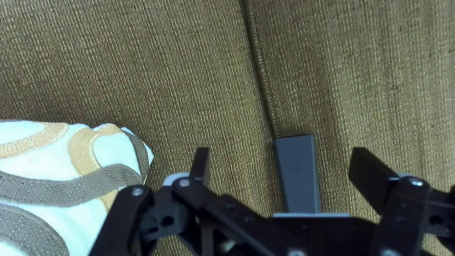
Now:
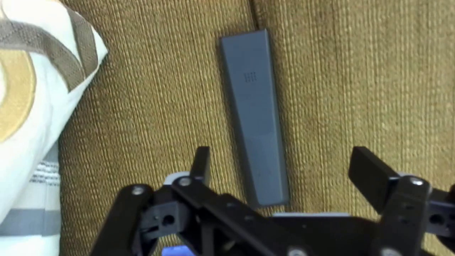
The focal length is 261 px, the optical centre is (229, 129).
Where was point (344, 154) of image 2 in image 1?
hidden
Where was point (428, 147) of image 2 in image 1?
hidden
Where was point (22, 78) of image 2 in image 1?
hidden
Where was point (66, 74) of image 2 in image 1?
hidden
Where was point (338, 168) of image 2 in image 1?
hidden
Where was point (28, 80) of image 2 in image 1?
hidden
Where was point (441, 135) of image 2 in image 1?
hidden
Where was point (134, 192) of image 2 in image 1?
on the gripper
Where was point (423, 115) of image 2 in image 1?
hidden
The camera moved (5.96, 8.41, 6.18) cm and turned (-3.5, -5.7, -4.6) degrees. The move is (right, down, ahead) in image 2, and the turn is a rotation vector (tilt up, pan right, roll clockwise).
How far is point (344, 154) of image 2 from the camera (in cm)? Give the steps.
Match in image 1: hidden, so can't triangulate
Estimated depth ≈ 24.6 cm
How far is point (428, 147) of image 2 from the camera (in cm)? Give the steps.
Match in image 1: hidden, so can't triangulate
Estimated depth ≈ 23.1 cm
